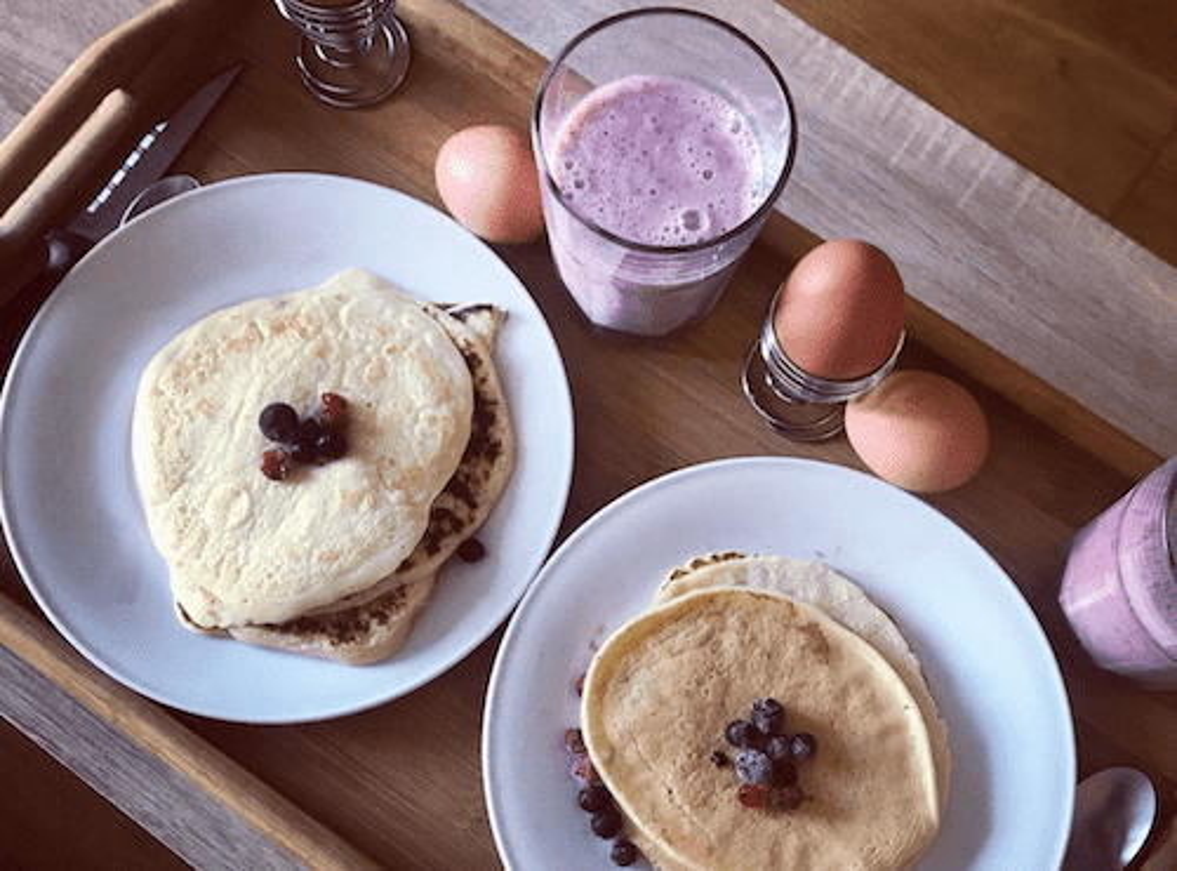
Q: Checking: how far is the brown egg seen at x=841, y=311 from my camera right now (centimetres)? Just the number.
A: 58.6
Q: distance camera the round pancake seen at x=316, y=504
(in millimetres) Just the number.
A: 610
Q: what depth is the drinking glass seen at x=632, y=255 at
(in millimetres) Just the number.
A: 589
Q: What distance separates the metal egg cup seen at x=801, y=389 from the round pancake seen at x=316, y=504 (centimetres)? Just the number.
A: 18.0
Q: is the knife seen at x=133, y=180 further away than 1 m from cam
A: no
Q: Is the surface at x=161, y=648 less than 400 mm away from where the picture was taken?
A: no
